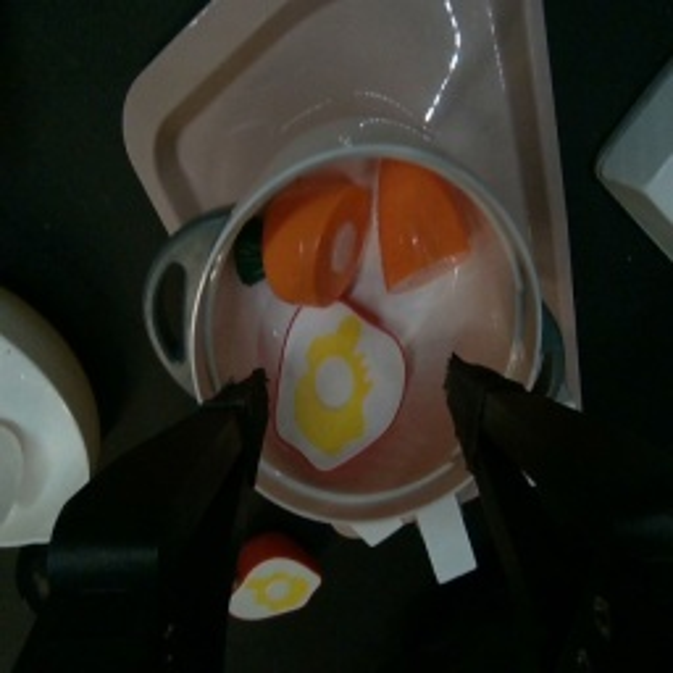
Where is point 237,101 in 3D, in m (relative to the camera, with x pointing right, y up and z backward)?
(-0.040, 0.069, -0.163)

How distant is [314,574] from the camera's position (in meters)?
0.252

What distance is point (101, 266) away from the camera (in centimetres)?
18.6

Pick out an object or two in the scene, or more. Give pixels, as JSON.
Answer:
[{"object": "pot", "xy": [356, 290]}]

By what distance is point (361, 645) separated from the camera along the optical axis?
1.053ft

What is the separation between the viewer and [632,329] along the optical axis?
0.722ft

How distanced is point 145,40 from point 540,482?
0.170 metres

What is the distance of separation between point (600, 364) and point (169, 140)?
23.4 centimetres

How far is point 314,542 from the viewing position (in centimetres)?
26.8

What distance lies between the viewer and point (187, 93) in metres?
0.157

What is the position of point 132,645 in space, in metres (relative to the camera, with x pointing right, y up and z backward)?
(-0.033, -0.037, -0.065)

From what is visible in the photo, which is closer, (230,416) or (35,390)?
(230,416)

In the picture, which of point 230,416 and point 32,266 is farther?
point 32,266

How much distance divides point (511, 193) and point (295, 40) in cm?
10.4

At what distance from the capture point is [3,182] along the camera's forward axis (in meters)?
0.169

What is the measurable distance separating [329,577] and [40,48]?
0.265 m

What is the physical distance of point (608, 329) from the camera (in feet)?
0.718

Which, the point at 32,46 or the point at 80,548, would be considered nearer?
the point at 80,548
